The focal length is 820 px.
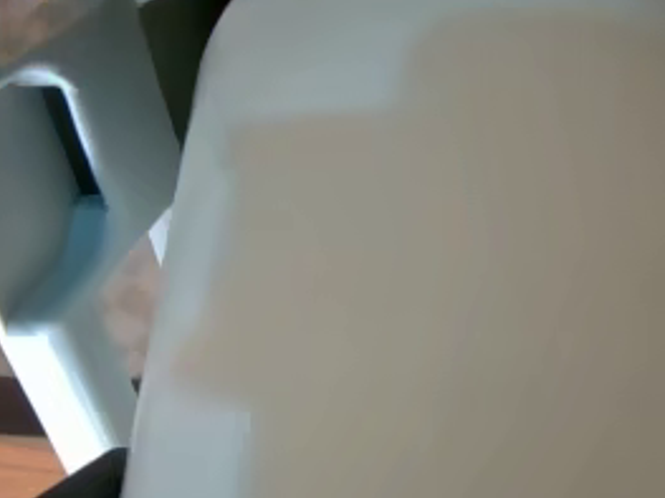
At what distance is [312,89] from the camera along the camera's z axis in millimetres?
87

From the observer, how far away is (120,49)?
123mm

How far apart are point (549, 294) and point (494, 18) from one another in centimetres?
3.0

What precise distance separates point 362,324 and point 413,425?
1.0 centimetres

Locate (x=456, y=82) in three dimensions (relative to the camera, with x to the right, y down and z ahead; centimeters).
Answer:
(1.3, -1.7, 8.1)

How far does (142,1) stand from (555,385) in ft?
0.290

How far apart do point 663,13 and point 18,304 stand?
3.46 inches

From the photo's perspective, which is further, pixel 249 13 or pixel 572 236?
pixel 249 13

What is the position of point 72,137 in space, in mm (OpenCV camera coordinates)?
(-36, -16, 120)

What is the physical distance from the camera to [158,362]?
0.087 meters

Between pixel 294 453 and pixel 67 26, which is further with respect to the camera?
pixel 67 26

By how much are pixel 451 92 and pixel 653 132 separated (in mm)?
21

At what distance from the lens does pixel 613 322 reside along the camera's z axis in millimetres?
72

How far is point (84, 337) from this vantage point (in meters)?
0.117

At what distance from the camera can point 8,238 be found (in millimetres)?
111

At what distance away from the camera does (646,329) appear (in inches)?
2.86

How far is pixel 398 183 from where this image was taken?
7.9cm

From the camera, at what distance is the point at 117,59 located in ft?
0.401

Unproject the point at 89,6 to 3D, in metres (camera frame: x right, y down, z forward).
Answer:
(-0.032, -0.033, 0.115)

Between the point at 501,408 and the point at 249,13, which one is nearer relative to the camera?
the point at 501,408
